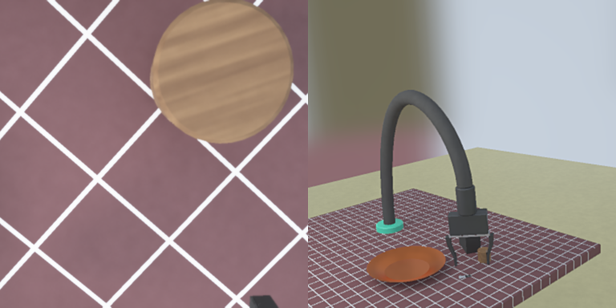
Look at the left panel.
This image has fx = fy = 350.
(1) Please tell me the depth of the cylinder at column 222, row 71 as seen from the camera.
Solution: Depth: 8.7 centimetres.
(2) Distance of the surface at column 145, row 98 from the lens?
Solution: I'd say 11.9 centimetres.
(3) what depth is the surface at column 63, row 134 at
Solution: 12.0 centimetres.
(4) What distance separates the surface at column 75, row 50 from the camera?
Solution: I'd estimate 11.6 centimetres.
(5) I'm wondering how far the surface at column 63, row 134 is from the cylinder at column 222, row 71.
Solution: About 6.0 centimetres.
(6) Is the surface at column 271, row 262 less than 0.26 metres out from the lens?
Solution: Yes.
